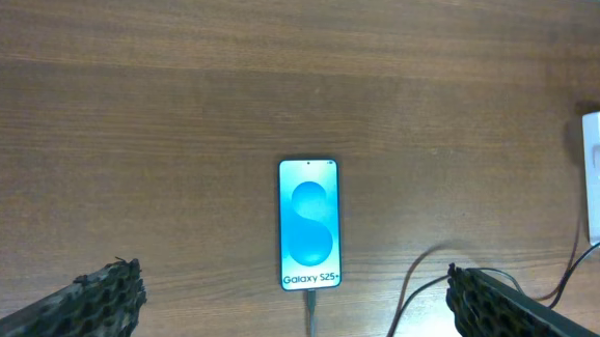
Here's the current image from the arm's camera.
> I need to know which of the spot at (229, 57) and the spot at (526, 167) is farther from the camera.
Probably the spot at (526, 167).
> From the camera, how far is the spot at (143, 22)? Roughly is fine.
The depth is 40 cm.
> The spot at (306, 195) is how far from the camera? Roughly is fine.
Roughly 42 cm from the viewpoint.
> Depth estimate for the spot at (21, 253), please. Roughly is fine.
It's about 36 cm away.
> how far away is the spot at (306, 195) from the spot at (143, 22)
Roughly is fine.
I get 28 cm.
